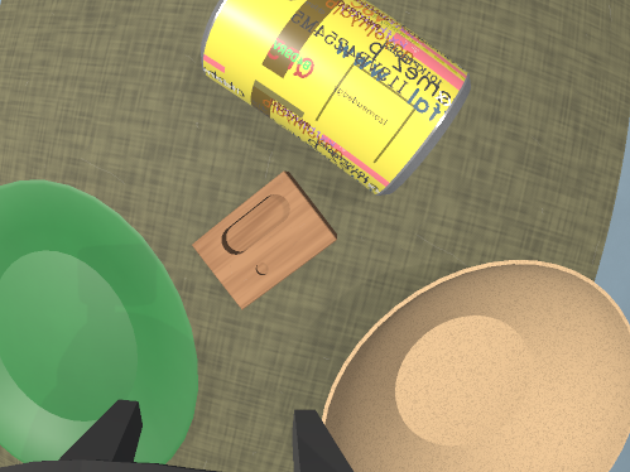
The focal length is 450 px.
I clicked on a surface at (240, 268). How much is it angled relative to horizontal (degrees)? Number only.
0
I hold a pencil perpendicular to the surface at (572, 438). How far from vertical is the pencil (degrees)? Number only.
55
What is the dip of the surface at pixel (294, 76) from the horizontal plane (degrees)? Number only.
29
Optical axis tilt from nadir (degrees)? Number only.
7
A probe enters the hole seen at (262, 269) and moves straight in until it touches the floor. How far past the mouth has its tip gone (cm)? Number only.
0.4
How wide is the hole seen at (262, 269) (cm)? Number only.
0.7
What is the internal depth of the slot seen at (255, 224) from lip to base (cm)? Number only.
1.1
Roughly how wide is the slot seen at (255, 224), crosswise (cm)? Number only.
1.5
